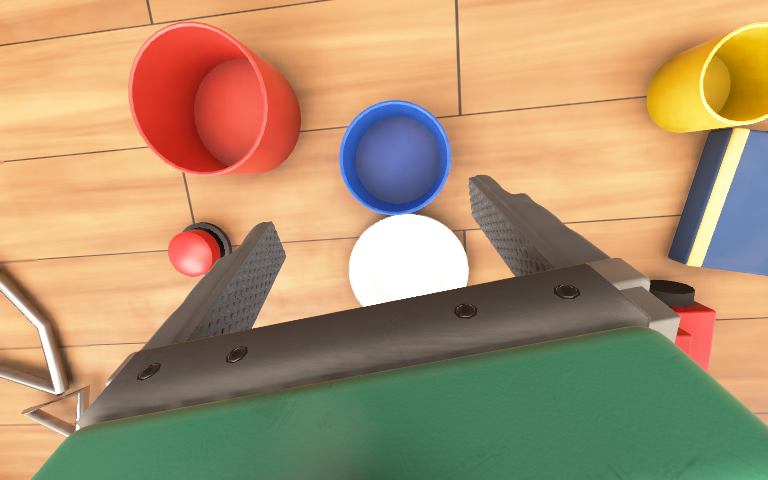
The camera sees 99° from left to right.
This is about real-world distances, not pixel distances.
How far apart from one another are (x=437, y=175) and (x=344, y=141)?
0.303ft

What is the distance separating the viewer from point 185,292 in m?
0.34

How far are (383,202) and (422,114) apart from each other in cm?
8.3

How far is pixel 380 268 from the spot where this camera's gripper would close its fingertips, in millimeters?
130

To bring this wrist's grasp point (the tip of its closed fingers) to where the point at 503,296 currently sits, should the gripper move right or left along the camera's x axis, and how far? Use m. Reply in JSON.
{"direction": "right", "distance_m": 0.032}

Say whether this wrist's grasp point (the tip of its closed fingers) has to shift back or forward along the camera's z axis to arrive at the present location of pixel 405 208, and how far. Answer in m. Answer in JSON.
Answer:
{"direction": "forward", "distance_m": 0.068}

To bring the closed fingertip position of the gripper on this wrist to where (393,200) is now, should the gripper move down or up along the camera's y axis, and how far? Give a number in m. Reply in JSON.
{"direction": "up", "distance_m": 0.024}

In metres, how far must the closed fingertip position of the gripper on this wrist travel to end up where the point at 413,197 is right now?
0.12

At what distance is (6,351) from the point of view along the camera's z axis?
37.0cm

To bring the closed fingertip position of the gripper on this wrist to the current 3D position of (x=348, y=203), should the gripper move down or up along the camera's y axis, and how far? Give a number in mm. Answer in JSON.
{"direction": "up", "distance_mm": 22}

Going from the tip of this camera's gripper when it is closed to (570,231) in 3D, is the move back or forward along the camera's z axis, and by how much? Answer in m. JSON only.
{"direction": "back", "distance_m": 0.079}

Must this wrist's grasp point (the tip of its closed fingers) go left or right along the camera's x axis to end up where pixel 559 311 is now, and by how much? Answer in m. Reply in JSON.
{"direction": "right", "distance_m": 0.040}

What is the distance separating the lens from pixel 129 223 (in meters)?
0.33

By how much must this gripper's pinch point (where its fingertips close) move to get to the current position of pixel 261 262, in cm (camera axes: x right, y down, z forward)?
(-5.3, 2.3, -2.7)

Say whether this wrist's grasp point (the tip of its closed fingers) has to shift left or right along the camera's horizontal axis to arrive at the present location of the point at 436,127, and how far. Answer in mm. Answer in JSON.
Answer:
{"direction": "right", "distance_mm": 44}

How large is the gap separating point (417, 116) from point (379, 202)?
7.5cm

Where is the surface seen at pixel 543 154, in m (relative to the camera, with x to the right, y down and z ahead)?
(0.137, -0.074, 0.281)

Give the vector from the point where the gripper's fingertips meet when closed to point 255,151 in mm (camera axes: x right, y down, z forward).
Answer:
(-85, -51, 47)

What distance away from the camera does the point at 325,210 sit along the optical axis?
30.6 centimetres

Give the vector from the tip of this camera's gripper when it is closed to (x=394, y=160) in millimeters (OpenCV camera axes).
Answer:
(15, -58, 103)
